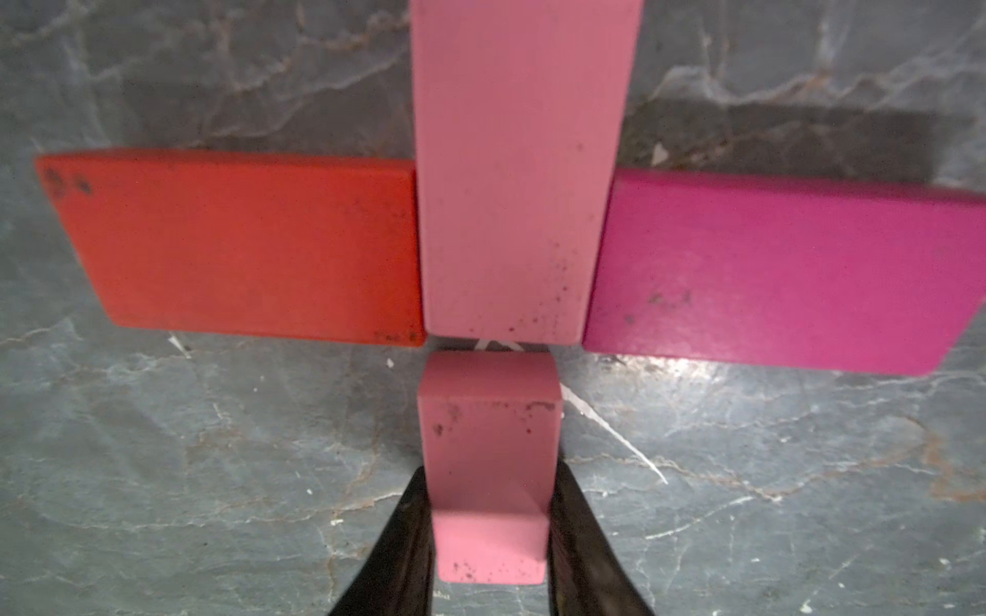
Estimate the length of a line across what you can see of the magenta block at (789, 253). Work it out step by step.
Physical size ≈ 2.9 cm
Endpoints: (781, 365), (795, 180)
Size in the image = √((795 − 781)² + (365 − 180)²) = 186 px
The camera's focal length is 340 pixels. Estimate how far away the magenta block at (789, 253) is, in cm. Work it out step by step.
Depth = focal length × physical size ÷ size in the image = 340 × 2.9 ÷ 186 = 5.3 cm
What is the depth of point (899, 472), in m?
0.088
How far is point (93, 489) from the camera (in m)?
0.111
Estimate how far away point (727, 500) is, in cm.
9.5
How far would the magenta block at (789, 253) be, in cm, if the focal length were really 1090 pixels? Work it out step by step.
Depth = focal length × physical size ÷ size in the image = 1090 × 2.9 ÷ 186 = 17.0 cm
